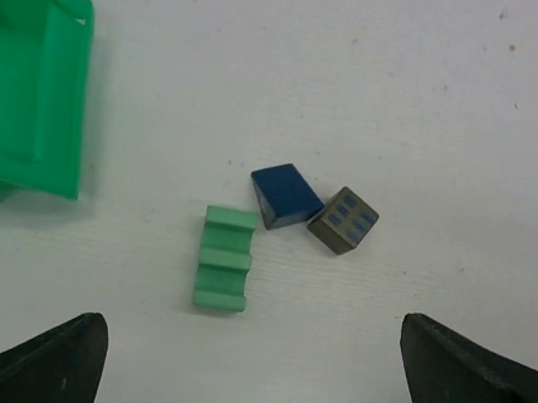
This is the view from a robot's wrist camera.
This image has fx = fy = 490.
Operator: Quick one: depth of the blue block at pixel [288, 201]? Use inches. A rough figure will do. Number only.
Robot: 12
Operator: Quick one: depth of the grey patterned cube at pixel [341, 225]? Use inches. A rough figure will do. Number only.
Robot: 12
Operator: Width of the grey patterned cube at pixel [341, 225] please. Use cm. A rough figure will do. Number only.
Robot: 3
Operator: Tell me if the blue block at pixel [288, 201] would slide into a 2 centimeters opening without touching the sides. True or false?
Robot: False
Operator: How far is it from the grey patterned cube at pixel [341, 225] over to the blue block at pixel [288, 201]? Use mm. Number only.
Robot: 35
